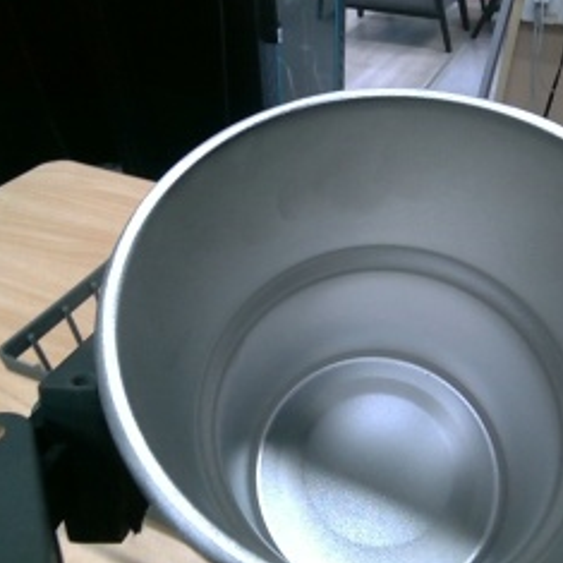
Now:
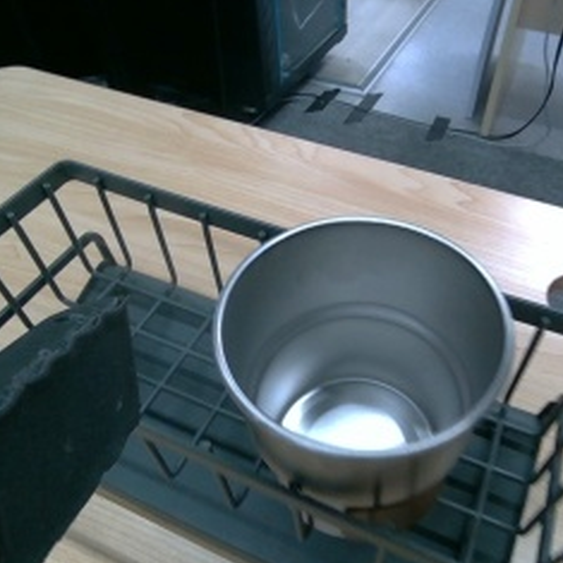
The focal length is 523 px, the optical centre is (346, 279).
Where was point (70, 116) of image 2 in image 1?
[111, 203]
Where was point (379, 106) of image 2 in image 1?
hidden
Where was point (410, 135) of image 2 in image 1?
hidden
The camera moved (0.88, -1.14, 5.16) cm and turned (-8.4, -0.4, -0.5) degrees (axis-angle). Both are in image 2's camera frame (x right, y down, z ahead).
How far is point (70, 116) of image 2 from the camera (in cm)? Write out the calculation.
Same point in image 1: (111, 203)
Lens distortion: small
With the camera's turn undone = (111, 203) rotated by (8.4, 0.4, 0.5) degrees = (109, 121)
Disparity in x = 109 − 70 = 39 px
Pixels from centre = 109 − 346 = -237 px
Depth = (focal length × move right − pixels from centre × move ahead) / disparity = (523 × 0.88 − (-237) × 5.16) / 39 = (460.24 − (-1222.92)) / 39 = 1683.16 / 39 = 43.2 cm
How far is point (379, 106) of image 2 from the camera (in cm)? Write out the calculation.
Same point in image 1: hidden, so can't triangulate
Estimated depth ≈ 175.2 cm
